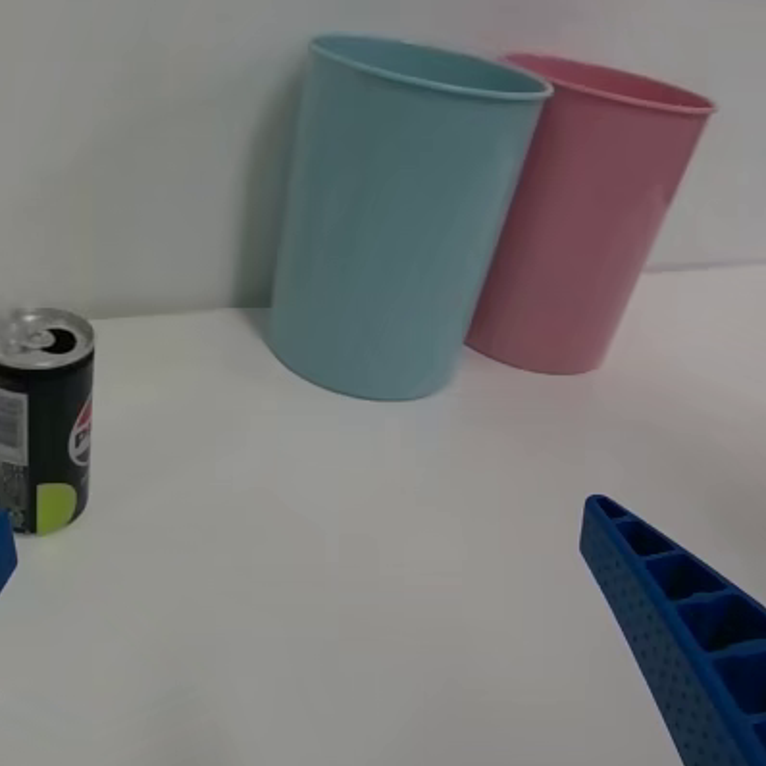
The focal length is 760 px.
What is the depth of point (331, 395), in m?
0.539
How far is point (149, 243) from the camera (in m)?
0.570
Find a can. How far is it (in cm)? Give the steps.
Position in the image: (39, 422)
Edge pixels: (36, 310), (36, 534)
Span in pixels = 534 - 310 = 224 px
Actual span ≈ 11.1 cm
Depth = focal length * actual span / span in pixels = 760 * 11.1 / 224 = 37.7 cm
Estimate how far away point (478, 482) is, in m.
0.470
